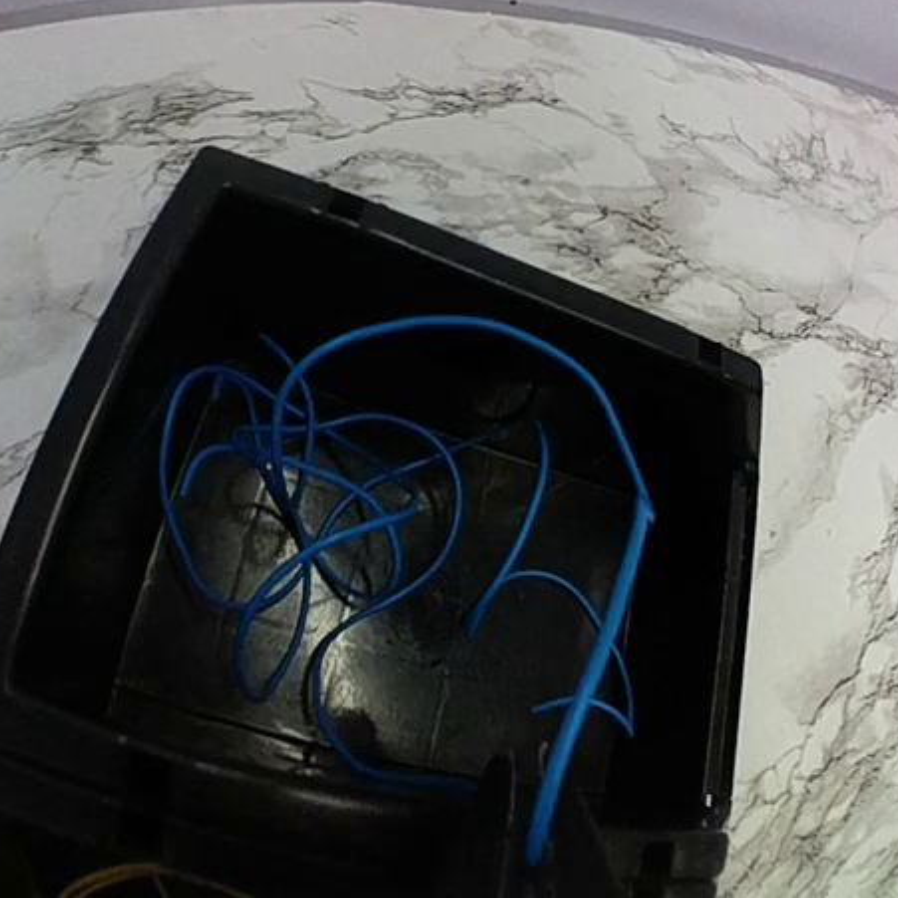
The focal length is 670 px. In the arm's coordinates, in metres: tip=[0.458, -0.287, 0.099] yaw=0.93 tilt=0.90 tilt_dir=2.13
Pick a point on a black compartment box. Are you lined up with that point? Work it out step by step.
Black compartment box: at (96, 677)
Where the gripper would land if it went straight down: (399, 744)
Error right in the image ≈ -0.078 m
Error up in the image ≈ 0.012 m
Image right, in the arm's axes = (cos(yaw), sin(yaw)) = (cos(0.93), sin(0.93)) = (0.598, 0.802)
Image up, in the arm's axes = (-sin(yaw), cos(yaw)) = (-0.802, 0.598)
Move = error right × image right + error up × image up = -0.078 × (0.598, 0.802) + 0.012 × (-0.802, 0.598) = (-0.056, -0.055) m
Target = tip + move = (0.458, -0.287) + (-0.056, -0.055) = (0.402, -0.342) m
Length of the move = √((-0.056)² + (-0.055)²) = 0.078 m
Lined up (within 0.02 m)? 0.078 ≥ 0.02, so no
